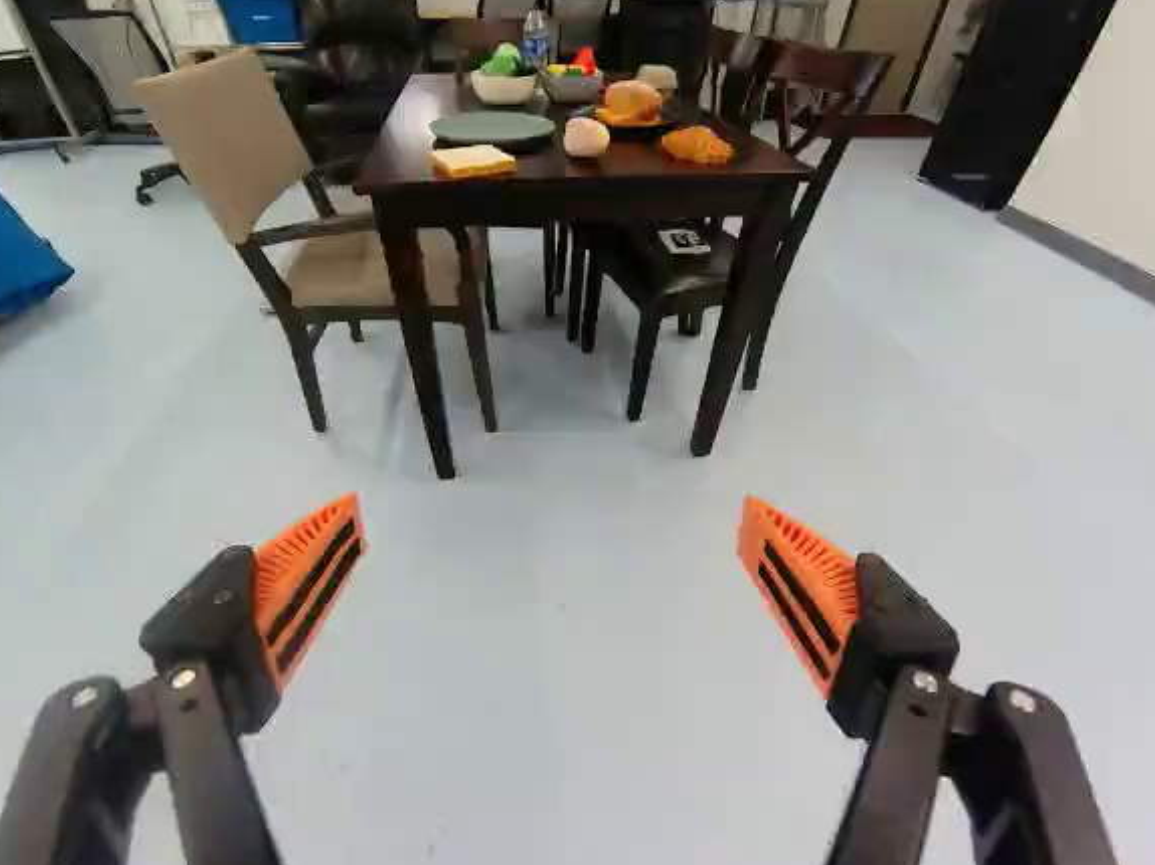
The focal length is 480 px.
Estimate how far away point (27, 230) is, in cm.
169.6
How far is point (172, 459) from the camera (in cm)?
125.3
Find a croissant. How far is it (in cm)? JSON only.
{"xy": [699, 147], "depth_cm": 82.5}
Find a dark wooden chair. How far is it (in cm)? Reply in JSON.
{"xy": [695, 278], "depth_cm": 116.1}
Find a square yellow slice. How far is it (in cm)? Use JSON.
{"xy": [475, 161], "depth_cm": 76.7}
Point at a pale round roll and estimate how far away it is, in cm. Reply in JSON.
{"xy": [588, 137], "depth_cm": 81.2}
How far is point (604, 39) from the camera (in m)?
3.653
